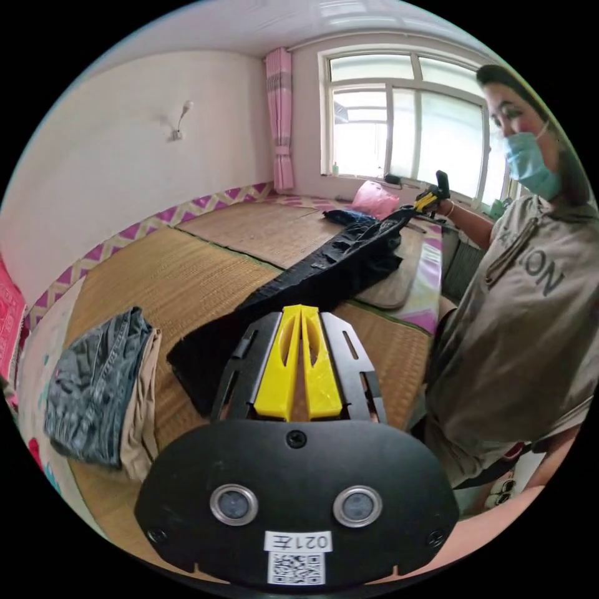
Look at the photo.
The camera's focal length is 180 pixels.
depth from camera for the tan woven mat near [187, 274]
65.7 cm.
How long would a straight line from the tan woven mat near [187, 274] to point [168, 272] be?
14.6 cm.
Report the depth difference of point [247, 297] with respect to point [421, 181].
-76.4 cm.
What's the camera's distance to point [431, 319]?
44.5 cm.
